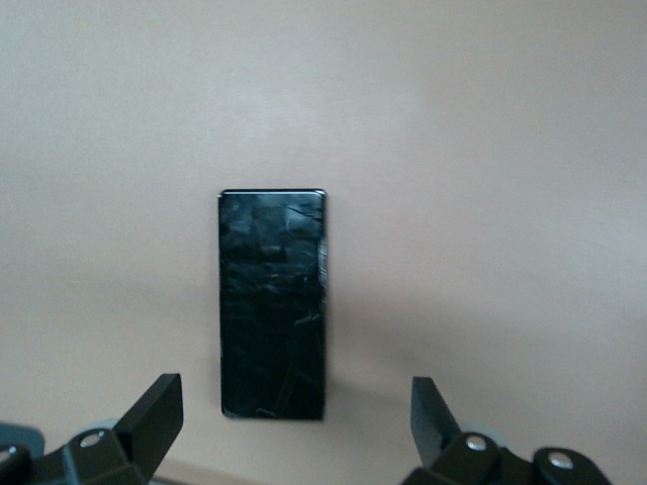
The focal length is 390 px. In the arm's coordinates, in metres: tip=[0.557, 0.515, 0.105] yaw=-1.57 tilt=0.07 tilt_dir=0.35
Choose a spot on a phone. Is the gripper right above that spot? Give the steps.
Phone: pixel (274, 304)
Where the gripper would land: (312, 326)
Gap right in the image ≈ -0.025 m
Gap up in the image ≈ 0.015 m
Image right, in the arm's axes = (cos(yaw), sin(yaw)) = (cos(-1.57), sin(-1.57)) = (0.001, -1.000)
Image up, in the arm's axes = (-sin(yaw), cos(yaw)) = (1.000, 0.001)
Move = gap right × image right + gap up × image up = -0.025 × (0.001, -1.000) + 0.015 × (1.000, 0.001) = (0.015, 0.025) m
Goal = tip + move = (0.557, 0.515) + (0.015, 0.025) = (0.572, 0.540) m
Length of the move = √(0.015² + 0.025²) = 0.029 m
Lined up (within 0.02 m)? 0.029 ≥ 0.02, so no
